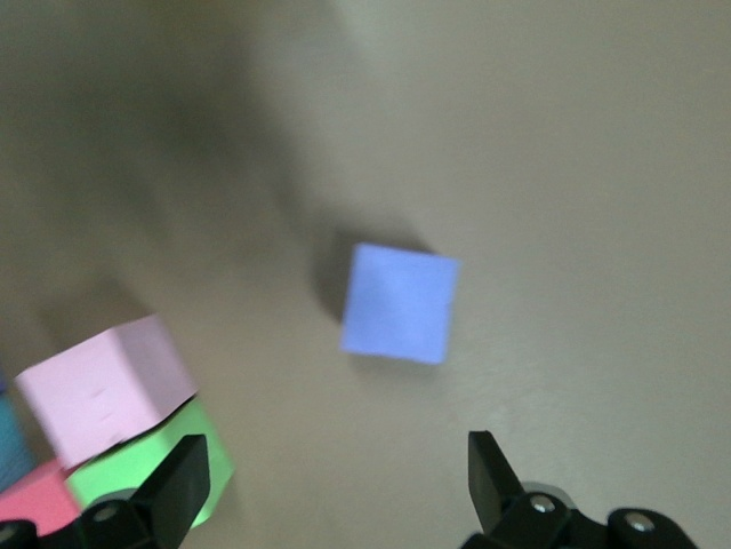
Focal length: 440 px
After rotating the photo 90 degrees clockwise, is the pink block seen at 110,388 lower or higher than the light blue block seen at 396,317?
higher
Nudge the pink block seen at 110,388 a little leftward in the picture: are the light blue block seen at 396,317 and the pink block seen at 110,388 then closer together or further apart?
further apart
